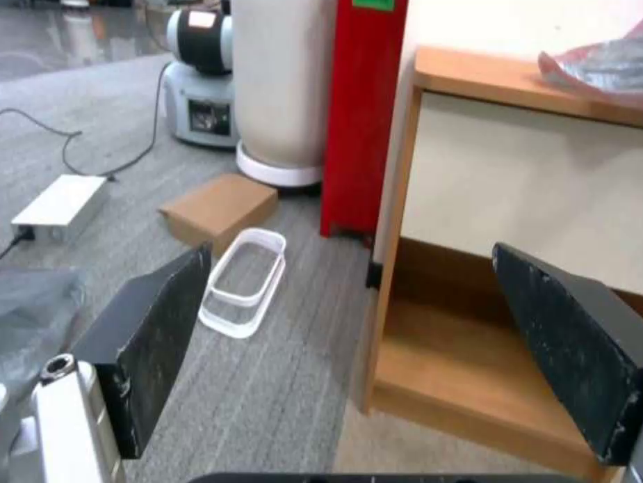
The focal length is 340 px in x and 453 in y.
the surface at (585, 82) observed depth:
14.8 inches
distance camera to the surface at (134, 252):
34.9 inches
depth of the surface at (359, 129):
35.5 inches
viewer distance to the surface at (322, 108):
41.4 inches
